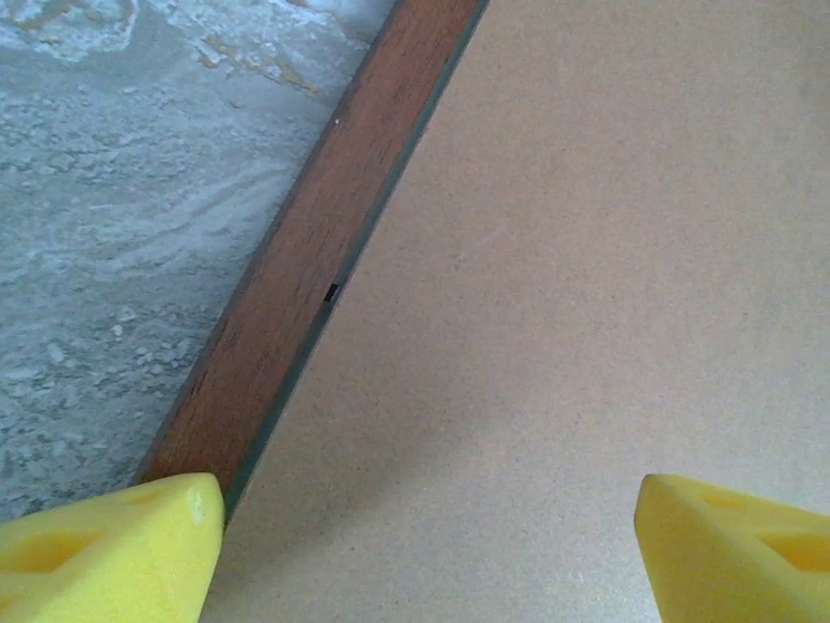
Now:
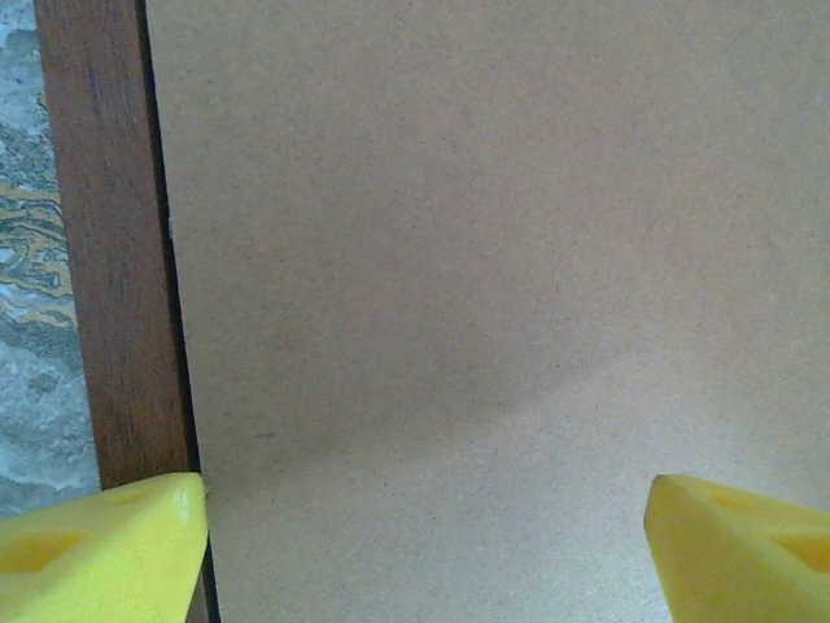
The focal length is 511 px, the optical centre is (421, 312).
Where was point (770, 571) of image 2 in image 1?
on the gripper
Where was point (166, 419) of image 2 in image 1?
moved
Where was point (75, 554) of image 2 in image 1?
on the gripper
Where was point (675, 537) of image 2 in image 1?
on the gripper
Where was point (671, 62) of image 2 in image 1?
out of view
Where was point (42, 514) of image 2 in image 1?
on the gripper
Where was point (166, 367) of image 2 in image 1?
moved
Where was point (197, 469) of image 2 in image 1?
on the gripper
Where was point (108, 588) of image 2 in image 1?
on the gripper
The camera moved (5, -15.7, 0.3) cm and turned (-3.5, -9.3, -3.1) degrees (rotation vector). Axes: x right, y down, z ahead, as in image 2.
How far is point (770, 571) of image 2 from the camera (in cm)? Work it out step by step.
Same point in image 1: it moves with the camera, so can't triangulate
Depth ≈ 6.1 cm
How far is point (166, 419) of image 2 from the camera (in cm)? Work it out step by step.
Same point in image 1: it moved, so can't triangulate
Depth ≈ 10.3 cm
